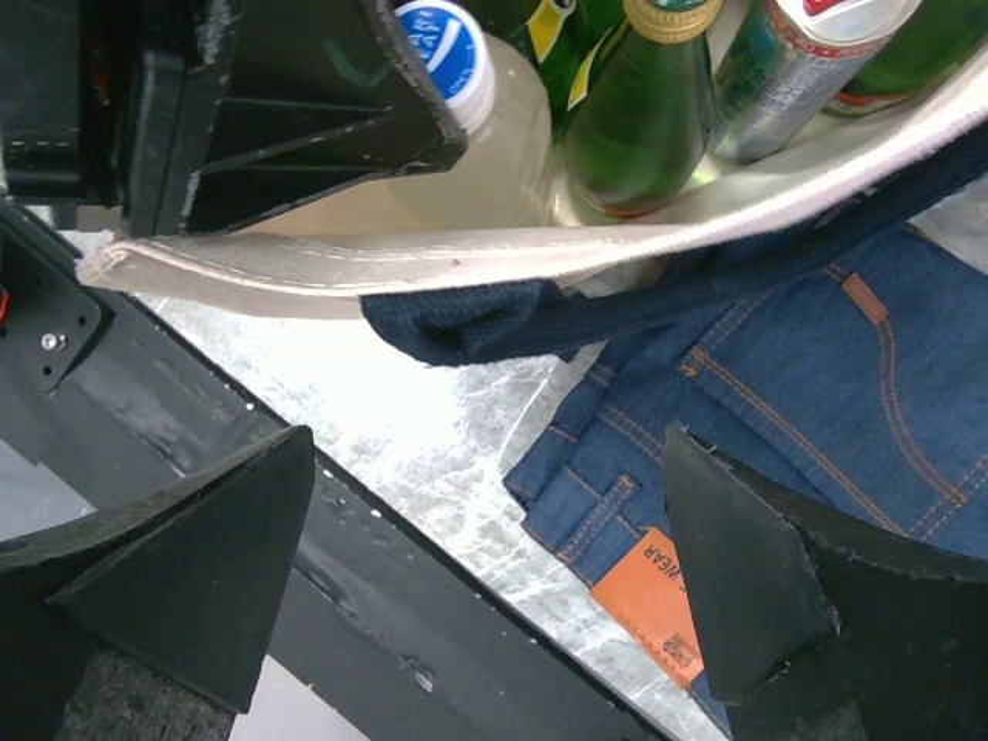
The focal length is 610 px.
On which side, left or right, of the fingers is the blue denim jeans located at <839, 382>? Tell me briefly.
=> The blue denim jeans located at <839, 382> is positioned to the gripper's right.
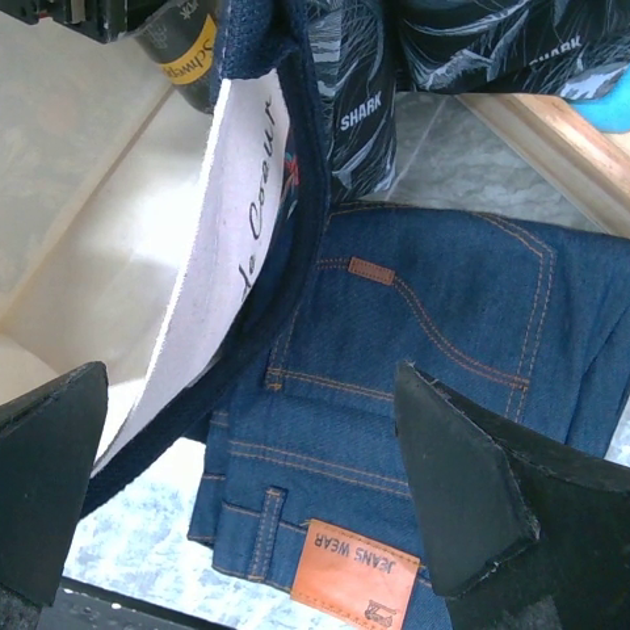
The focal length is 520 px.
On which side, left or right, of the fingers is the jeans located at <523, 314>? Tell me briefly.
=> The jeans located at <523, 314> is positioned to the gripper's right.
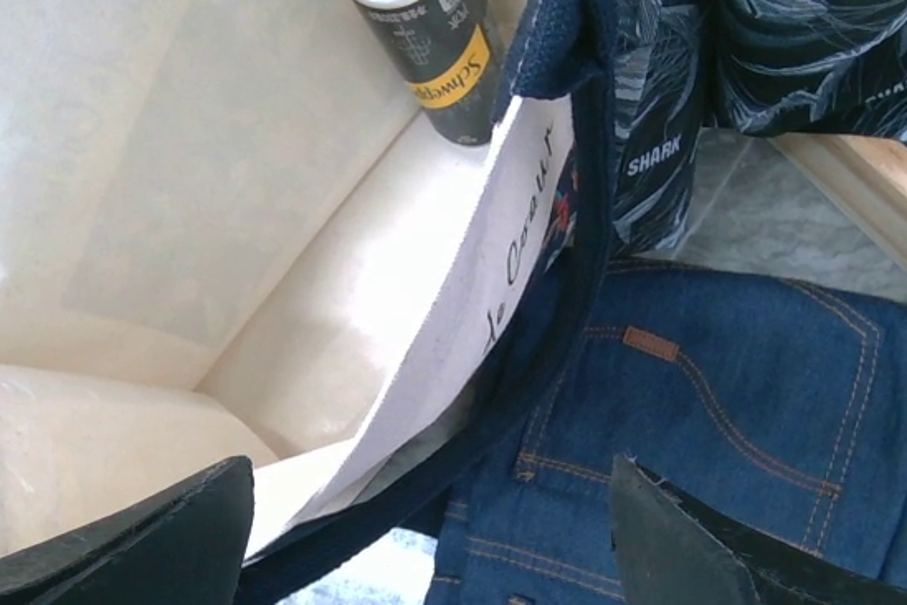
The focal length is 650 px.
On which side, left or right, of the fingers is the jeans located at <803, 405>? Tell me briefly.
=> The jeans located at <803, 405> is positioned to the gripper's right.
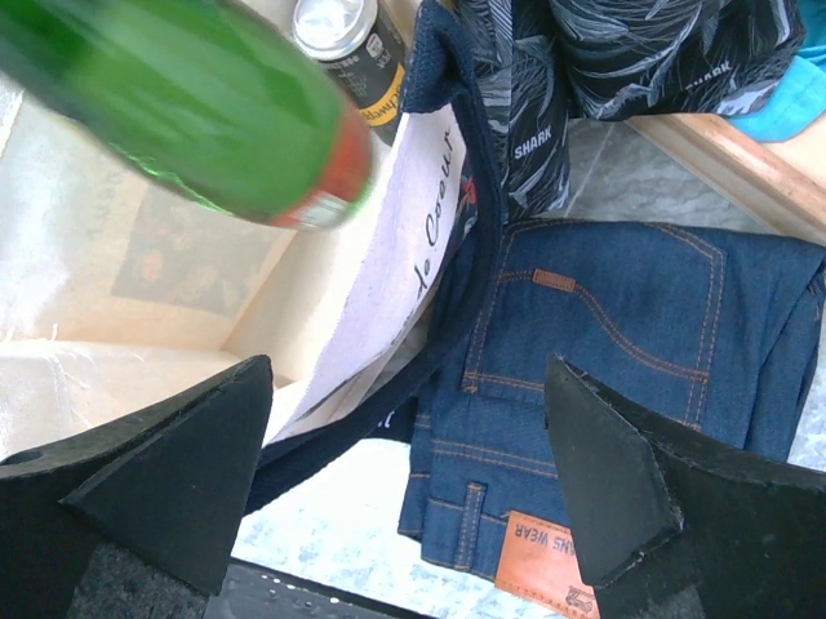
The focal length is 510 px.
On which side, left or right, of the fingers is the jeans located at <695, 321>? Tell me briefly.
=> The jeans located at <695, 321> is positioned to the gripper's right.
